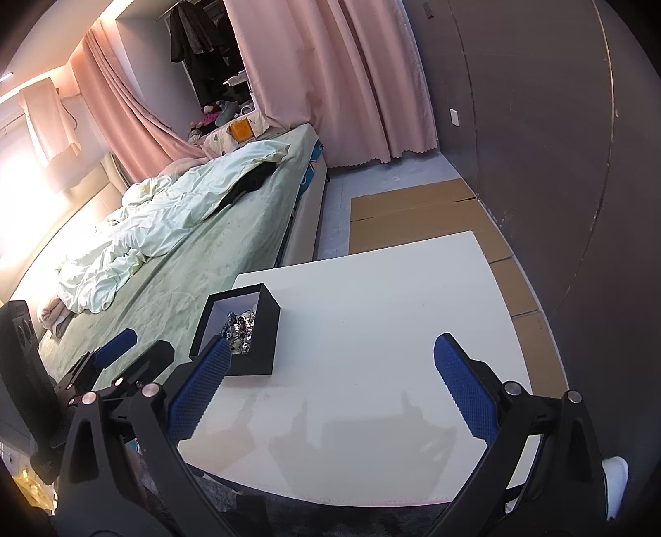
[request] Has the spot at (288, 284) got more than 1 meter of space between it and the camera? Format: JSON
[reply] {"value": false}
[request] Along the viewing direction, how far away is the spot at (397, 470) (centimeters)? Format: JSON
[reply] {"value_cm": 18.2}
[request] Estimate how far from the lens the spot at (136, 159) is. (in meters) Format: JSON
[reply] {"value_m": 1.670}
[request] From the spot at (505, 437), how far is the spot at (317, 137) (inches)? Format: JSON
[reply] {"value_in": 69.3}
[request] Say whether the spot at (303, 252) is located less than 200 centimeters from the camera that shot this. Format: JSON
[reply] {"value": true}
